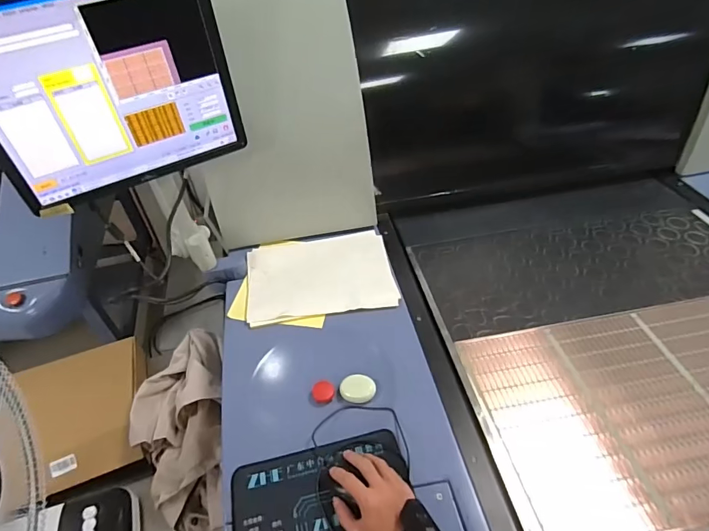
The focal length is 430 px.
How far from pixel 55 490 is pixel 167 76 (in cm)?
83.9

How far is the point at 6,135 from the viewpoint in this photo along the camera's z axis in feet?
2.00

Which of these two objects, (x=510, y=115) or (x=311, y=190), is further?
(x=510, y=115)

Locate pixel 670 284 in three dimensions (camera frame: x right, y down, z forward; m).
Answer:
(0.615, 0.036, 0.875)

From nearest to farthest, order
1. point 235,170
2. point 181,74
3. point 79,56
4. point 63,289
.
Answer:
point 79,56
point 181,74
point 235,170
point 63,289

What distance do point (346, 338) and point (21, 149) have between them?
61.9cm

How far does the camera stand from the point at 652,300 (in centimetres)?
85.0

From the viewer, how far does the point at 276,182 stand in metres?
0.98

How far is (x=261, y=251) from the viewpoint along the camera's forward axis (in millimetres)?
1017

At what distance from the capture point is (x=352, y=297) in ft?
2.96

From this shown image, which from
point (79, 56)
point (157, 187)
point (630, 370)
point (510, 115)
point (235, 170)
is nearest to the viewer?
point (79, 56)

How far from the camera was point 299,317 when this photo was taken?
2.850ft

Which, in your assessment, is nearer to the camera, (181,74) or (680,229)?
(181,74)

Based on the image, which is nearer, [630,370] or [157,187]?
[630,370]

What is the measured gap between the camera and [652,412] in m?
0.71

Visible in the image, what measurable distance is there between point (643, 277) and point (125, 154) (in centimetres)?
99.8

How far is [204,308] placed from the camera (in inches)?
57.87

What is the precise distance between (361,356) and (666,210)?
2.653ft

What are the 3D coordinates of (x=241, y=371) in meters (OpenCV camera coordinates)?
(-0.208, 0.193, 0.782)

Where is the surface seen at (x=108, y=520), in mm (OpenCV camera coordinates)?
(-472, 487, 810)

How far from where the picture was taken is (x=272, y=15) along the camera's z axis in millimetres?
838

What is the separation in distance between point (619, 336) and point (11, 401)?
1080mm

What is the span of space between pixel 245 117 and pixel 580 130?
105.1 centimetres
